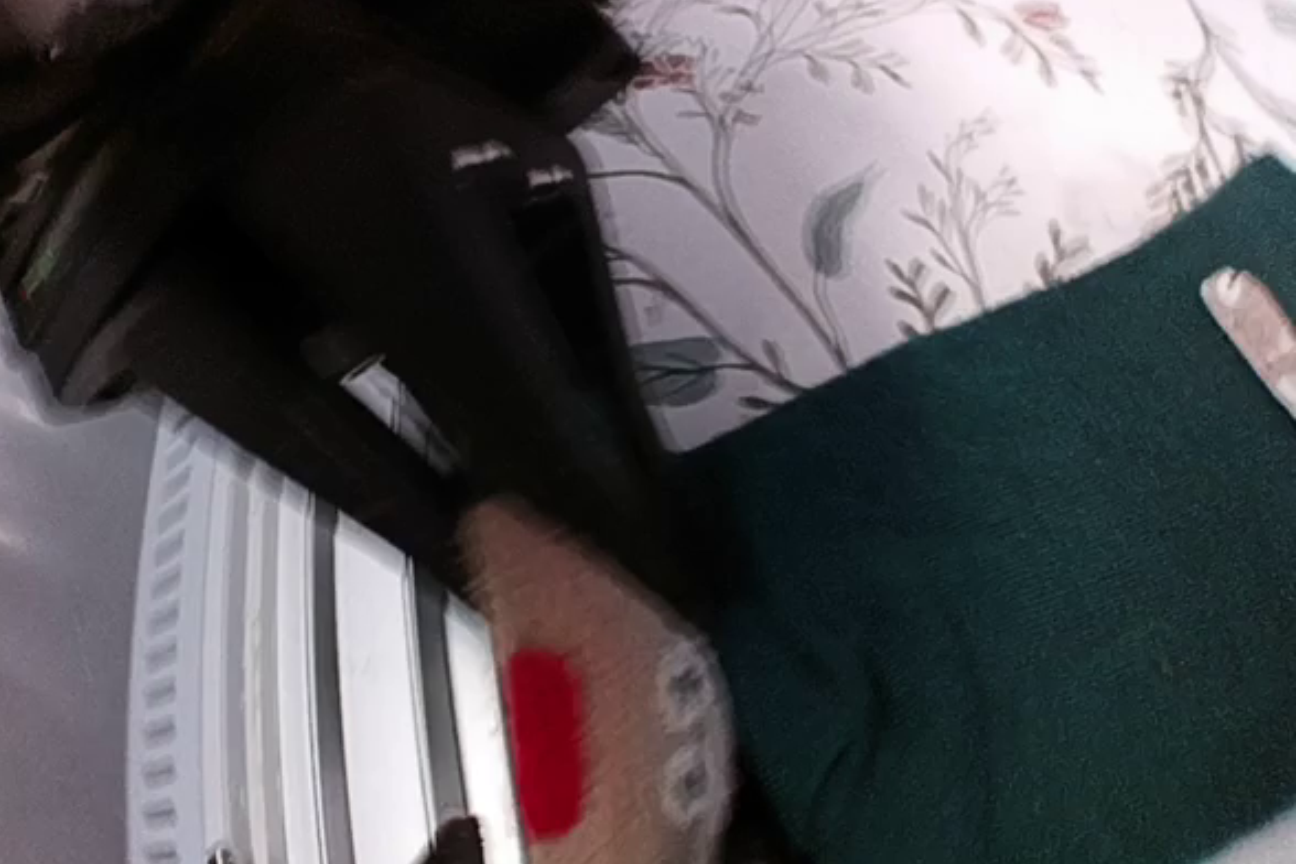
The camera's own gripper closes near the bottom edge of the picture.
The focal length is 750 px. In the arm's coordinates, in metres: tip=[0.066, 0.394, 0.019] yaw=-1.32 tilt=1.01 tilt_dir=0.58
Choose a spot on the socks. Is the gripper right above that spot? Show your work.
Socks: pixel (986, 602)
Spot straight below the gripper: (604, 846)
Error right in the image ≈ 0.054 m
Error up in the image ≈ 0.026 m
Image right, in the arm's axes = (cos(yaw), sin(yaw)) = (cos(-1.32), sin(-1.32)) = (0.248, -0.969)
Image up, in the arm's axes = (-sin(yaw), cos(yaw)) = (0.969, 0.248)
Move = error right × image right + error up × image up = 0.054 × (0.248, -0.969) + 0.026 × (0.969, 0.248) = (0.039, -0.046) m
Goal = tip + move = (0.066, 0.394) + (0.039, -0.046) = (0.105, 0.348) m
Length of the move = √(0.039² + (-0.046)²) = 0.060 m
Lined up (within 0.02 m)? 0.060 ≥ 0.02, so no
